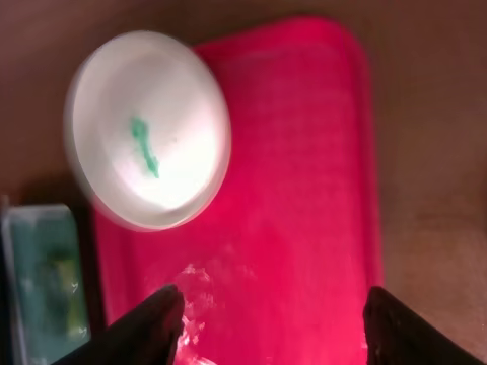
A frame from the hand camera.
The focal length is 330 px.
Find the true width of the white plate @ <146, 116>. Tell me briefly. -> It's about 19.4cm across.
